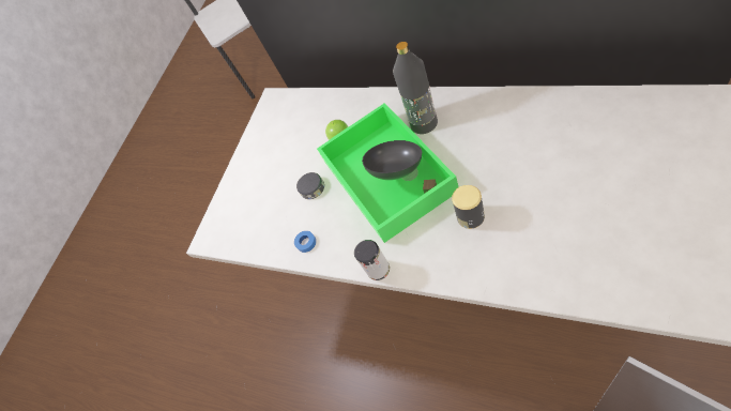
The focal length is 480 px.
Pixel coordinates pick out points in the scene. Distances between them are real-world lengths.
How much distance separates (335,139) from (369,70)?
43.1 cm

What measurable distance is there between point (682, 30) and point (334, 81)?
45.18 inches

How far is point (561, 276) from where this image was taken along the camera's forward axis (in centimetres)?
114.1

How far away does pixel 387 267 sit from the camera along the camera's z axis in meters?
1.263

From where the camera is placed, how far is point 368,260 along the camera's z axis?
1179 millimetres

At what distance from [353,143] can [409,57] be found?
365mm

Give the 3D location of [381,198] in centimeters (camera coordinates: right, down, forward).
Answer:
(4.7, -2.0, 141.1)

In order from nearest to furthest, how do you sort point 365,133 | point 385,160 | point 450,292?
point 450,292, point 385,160, point 365,133

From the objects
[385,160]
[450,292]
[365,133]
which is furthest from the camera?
[365,133]

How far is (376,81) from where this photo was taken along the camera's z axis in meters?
1.832

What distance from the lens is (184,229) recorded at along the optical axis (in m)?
2.731

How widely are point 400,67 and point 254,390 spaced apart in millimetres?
1557

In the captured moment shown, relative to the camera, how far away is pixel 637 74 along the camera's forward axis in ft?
4.861

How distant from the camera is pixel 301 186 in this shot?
148.5 cm

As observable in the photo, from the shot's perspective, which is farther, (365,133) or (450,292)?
(365,133)

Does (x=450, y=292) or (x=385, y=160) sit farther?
(x=385, y=160)

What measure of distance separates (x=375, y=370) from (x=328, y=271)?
0.839m

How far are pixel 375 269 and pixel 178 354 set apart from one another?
5.093 feet

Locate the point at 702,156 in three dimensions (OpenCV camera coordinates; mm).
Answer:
(844, -122, 1195)

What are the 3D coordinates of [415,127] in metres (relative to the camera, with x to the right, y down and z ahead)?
(0.156, -0.240, 1.482)

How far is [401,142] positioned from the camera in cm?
141.6

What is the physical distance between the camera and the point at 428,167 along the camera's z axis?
1420 mm
